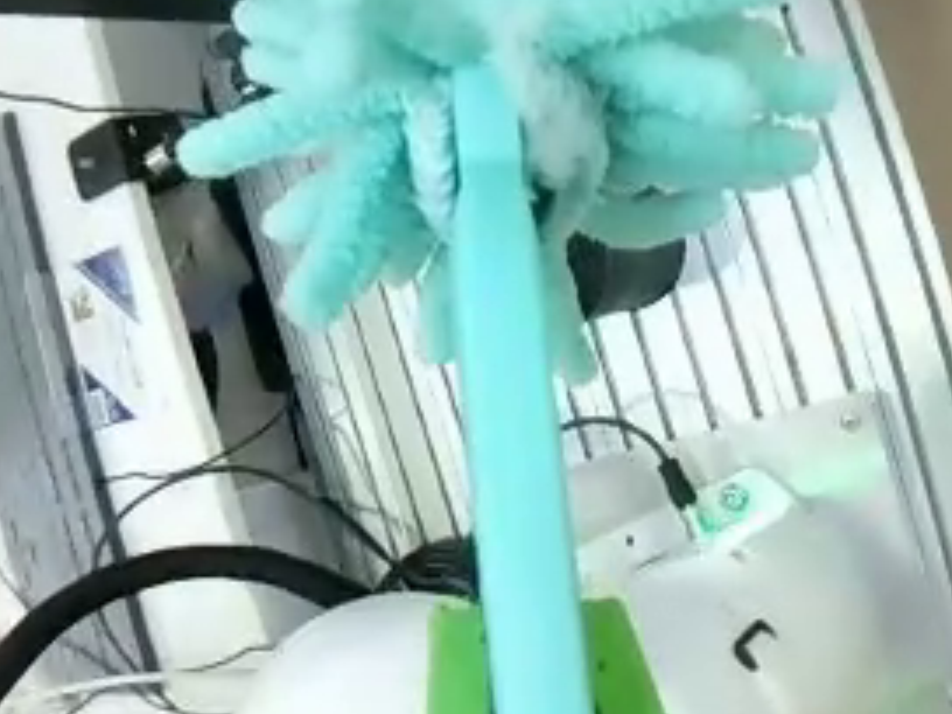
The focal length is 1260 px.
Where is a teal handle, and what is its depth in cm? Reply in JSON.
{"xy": [523, 523], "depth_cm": 13.6}
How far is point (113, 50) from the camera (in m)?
0.84
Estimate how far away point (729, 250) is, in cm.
72.3
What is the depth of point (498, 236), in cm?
15.6
